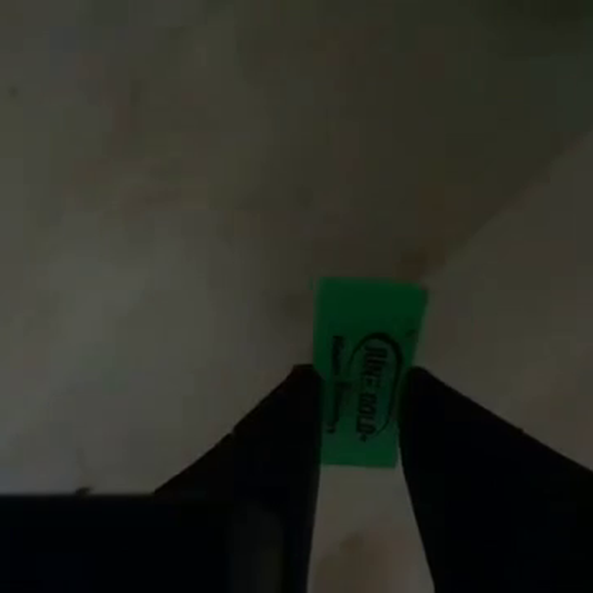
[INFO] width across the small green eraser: 1.7 centimeters
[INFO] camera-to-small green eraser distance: 10.2 centimeters
